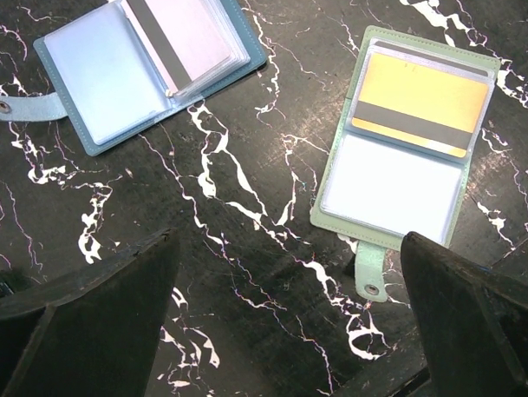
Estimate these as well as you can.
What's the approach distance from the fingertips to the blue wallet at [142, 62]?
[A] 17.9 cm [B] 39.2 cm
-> A
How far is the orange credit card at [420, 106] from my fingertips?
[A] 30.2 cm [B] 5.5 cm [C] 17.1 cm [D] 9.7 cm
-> C
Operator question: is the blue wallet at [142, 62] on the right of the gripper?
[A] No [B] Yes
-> A
